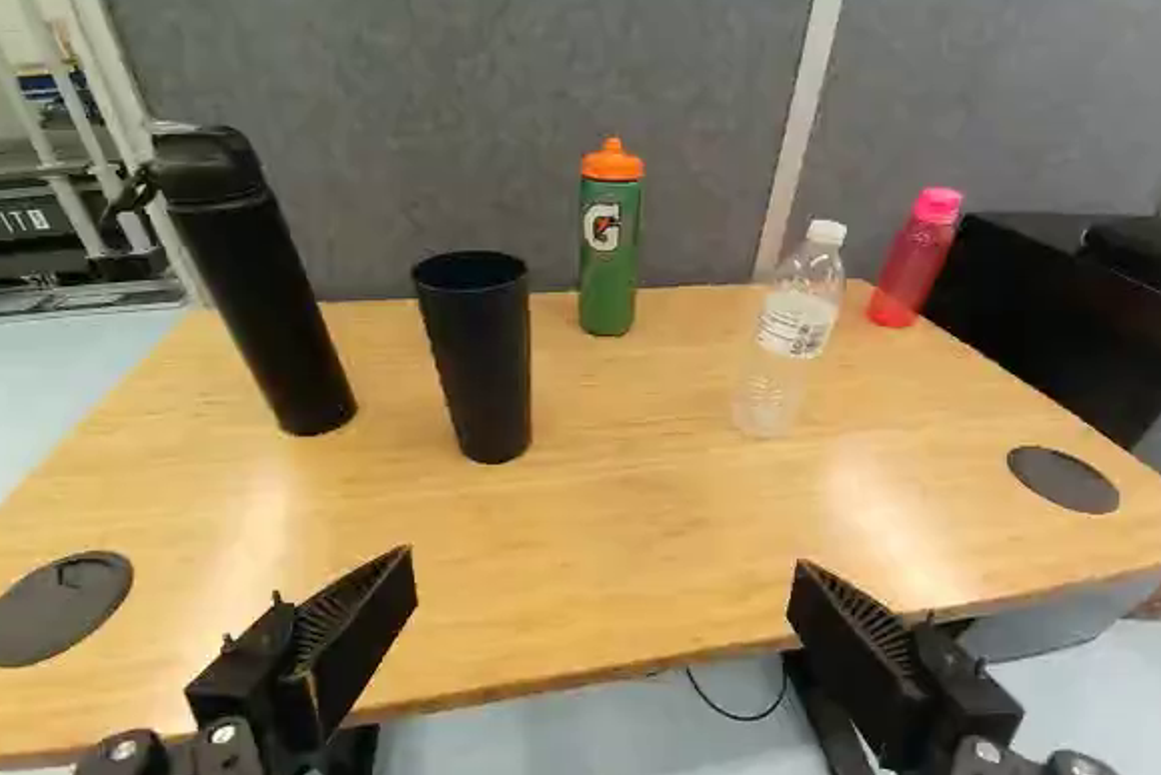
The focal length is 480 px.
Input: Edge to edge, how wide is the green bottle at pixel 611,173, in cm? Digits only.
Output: 6.7
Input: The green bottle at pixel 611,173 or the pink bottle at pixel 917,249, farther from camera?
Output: pink bottle
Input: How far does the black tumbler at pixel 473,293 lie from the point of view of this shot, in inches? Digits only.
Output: 13.1
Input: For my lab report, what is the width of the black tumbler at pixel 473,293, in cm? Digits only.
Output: 7.7
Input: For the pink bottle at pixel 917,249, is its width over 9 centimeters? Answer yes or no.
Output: No.
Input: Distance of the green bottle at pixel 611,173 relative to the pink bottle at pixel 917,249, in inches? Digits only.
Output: 16.4
